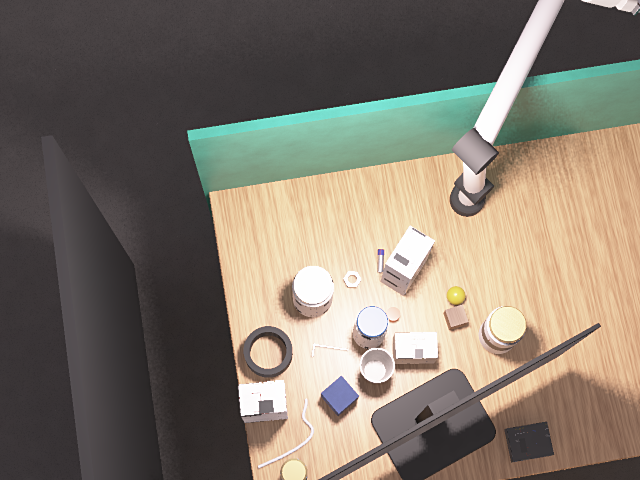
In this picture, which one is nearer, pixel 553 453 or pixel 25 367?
pixel 553 453

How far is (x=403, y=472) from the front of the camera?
2.370 m

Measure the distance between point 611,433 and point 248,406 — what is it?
0.757 m

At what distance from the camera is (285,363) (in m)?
2.383

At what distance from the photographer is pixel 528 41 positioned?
2152mm

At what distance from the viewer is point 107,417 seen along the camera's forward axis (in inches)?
86.73

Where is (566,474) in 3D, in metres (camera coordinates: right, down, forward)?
(0.629, 0.599, 2.978)

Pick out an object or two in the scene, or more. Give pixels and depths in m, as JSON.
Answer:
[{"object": "monitor", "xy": [447, 434], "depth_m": 2.390}, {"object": "box", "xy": [415, 348], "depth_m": 2.363}]

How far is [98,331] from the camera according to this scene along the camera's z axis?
2267mm

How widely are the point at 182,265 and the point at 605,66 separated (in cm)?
132.1

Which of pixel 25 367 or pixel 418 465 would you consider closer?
pixel 418 465

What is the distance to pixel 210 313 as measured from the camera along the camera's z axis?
3070mm

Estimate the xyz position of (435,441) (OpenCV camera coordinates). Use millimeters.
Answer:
(236, 412, 2386)

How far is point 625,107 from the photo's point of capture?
2445 millimetres

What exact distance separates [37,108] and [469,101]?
1.437 m

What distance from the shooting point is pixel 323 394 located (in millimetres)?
2361

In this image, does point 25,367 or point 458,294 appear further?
point 25,367

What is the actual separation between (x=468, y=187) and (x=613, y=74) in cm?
35.4
